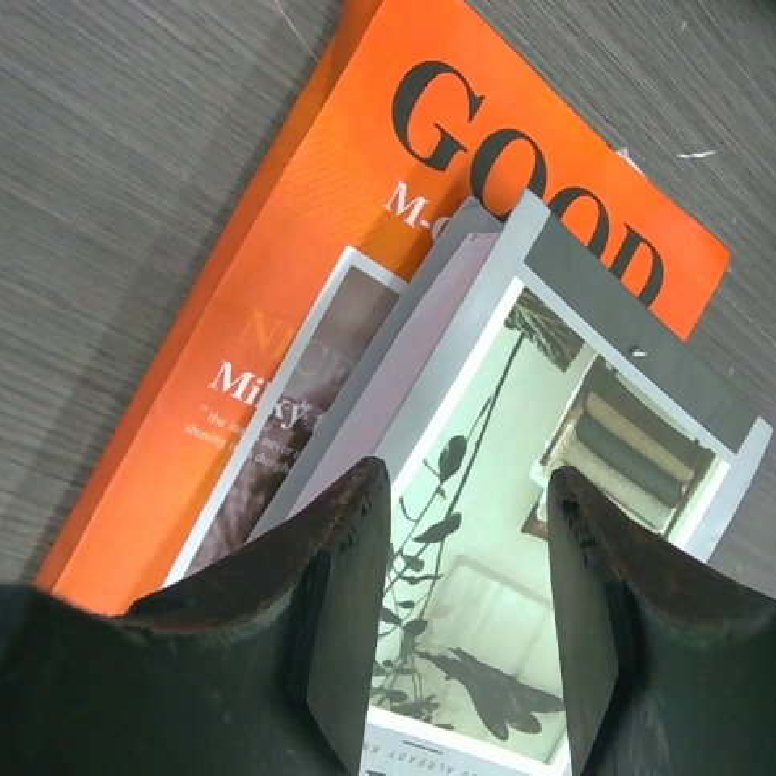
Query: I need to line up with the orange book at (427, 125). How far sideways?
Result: Left: 1.3 cm.
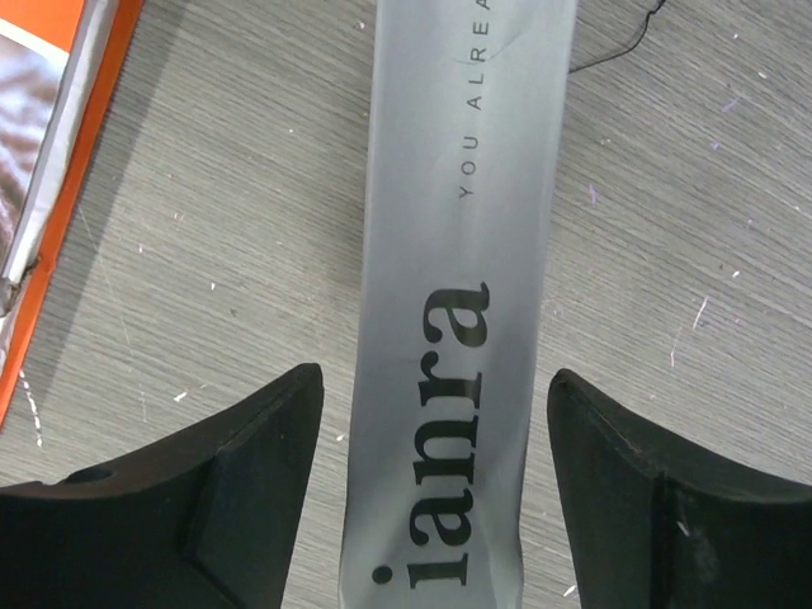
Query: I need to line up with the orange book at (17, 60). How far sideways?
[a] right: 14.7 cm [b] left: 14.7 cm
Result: b
